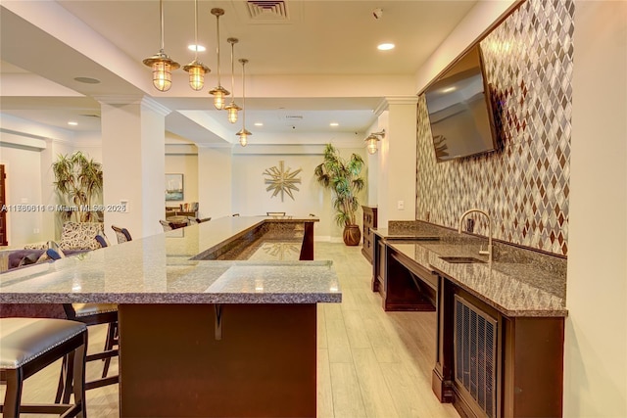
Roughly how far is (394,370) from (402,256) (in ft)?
3.19

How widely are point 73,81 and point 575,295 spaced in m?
4.84

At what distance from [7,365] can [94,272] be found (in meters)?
0.41

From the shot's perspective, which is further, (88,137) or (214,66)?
(88,137)

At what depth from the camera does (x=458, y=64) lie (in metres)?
2.95

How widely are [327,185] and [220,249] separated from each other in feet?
23.1

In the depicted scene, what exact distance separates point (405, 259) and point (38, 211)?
9.15 meters

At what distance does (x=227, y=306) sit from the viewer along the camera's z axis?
1.45 m

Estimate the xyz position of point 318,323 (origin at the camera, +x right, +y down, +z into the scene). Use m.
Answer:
(0.05, 1.16, 3.53)

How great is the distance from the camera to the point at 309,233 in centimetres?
510

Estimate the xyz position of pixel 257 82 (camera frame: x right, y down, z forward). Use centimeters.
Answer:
(-74, -165, 458)

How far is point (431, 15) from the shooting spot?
3014 millimetres

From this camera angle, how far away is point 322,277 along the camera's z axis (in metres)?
1.42

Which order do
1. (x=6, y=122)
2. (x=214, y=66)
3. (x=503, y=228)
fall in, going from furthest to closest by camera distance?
1. (x=6, y=122)
2. (x=214, y=66)
3. (x=503, y=228)

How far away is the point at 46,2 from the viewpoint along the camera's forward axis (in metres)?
2.74

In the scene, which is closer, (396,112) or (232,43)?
(232,43)

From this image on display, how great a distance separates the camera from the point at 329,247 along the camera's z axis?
8.63m

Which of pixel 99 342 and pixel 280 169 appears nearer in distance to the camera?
pixel 99 342

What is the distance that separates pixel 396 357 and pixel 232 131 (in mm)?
7408

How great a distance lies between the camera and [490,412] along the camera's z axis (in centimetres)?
168

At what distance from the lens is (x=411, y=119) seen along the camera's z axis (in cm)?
464

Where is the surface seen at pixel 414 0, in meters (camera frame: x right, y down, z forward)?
(0.81, -1.66, 2.79)

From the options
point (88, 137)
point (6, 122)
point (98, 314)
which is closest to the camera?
point (98, 314)
